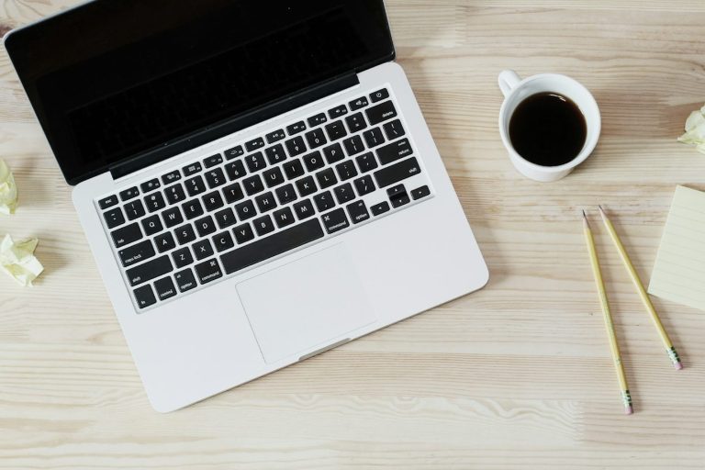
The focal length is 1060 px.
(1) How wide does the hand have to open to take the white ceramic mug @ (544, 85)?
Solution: ~85mm.
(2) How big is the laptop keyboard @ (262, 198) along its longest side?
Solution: ~276mm.
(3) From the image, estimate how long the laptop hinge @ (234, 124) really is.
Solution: ~235mm.
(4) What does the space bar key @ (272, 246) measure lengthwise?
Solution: ~91mm.
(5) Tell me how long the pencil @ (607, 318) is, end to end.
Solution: ~180mm.
